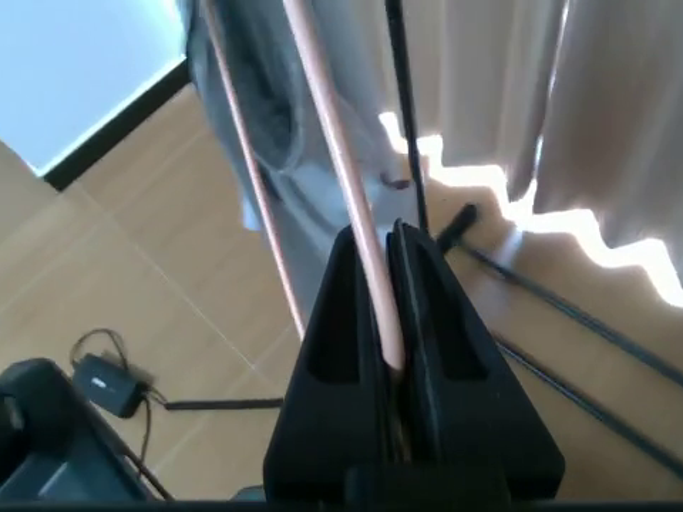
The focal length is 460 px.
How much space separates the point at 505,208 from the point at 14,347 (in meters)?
1.452

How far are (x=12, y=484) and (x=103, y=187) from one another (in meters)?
1.343

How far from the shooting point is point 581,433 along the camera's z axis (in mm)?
913

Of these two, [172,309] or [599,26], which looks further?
[172,309]

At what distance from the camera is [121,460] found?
1.274ft

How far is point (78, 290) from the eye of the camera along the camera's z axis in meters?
1.398

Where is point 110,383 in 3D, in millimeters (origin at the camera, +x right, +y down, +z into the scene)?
(-585, 322, 1172)

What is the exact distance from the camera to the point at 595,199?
1.020m

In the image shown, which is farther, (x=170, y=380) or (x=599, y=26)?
(x=170, y=380)

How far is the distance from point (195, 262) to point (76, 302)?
1.308ft

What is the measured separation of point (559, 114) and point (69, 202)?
1507 mm

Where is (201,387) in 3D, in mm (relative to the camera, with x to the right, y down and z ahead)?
(-350, 328, 1157)

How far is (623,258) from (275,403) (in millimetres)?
863

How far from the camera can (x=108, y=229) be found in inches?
57.91

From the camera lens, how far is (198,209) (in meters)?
1.405

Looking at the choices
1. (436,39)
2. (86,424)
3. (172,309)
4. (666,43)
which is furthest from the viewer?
(172,309)

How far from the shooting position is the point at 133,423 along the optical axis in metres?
1.143

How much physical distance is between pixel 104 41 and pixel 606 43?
1549 millimetres

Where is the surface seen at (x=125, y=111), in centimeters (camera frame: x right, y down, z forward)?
(-77.5, -51.9, 166.6)

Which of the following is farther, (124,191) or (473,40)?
(124,191)

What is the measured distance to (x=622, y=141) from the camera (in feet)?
2.793

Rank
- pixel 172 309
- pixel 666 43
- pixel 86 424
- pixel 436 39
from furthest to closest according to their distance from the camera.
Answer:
pixel 172 309
pixel 436 39
pixel 666 43
pixel 86 424

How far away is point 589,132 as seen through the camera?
0.879 m
